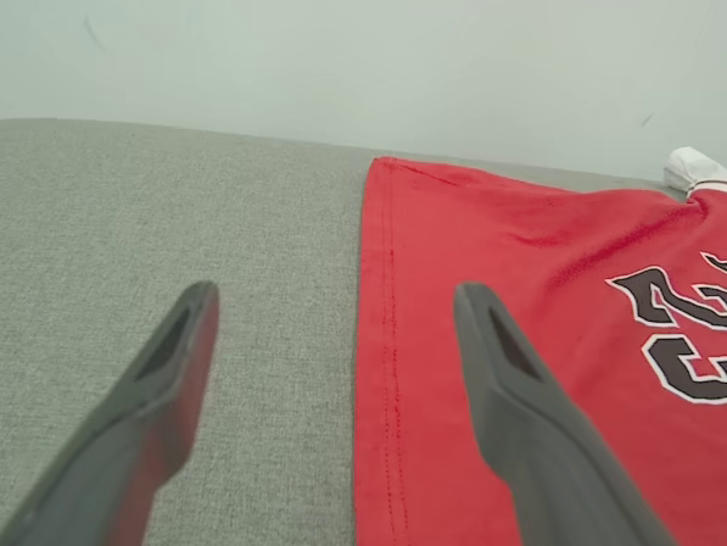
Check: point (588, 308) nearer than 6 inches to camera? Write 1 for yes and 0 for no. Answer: 0
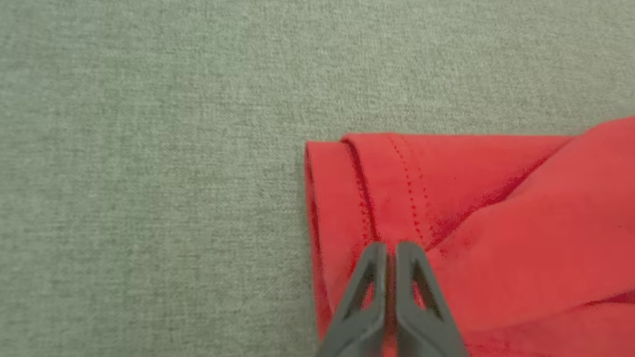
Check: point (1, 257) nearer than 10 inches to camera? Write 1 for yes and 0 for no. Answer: 1
